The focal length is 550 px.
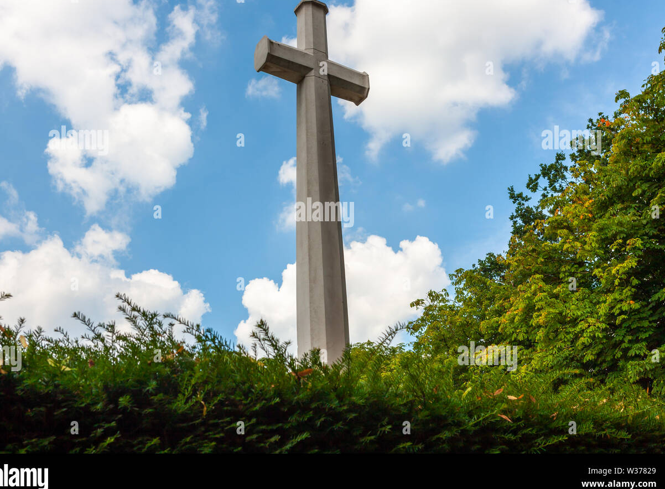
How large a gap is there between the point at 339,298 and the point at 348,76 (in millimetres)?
3056

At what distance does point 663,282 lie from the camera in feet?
45.6

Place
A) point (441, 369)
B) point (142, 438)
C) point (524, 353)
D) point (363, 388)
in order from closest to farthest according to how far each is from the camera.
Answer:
point (142, 438), point (363, 388), point (441, 369), point (524, 353)

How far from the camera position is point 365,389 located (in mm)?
2994

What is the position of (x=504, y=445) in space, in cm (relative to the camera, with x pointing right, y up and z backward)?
(98, -115, -318)

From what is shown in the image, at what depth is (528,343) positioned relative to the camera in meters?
16.5

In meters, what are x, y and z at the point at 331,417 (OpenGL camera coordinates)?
(0.00, -0.86, -2.75)

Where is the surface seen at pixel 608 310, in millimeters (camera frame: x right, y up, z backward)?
(6291, -1506, -12716)

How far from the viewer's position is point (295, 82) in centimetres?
715

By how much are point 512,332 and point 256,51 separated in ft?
37.2

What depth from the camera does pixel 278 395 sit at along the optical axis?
2.71 m

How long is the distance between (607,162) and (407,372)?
1703cm

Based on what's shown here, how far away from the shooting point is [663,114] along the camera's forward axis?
14.9 m

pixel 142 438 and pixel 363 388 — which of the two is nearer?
pixel 142 438

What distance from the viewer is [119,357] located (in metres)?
2.75

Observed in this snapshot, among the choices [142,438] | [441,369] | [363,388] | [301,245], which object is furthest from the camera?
[301,245]

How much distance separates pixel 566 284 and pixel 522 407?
39.7 ft

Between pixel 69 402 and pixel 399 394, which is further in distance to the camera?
pixel 399 394

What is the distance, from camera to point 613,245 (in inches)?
535

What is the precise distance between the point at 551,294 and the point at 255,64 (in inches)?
447

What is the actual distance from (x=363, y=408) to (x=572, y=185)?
15.5m

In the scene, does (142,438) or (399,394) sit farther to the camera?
(399,394)

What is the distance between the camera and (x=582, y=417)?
362cm
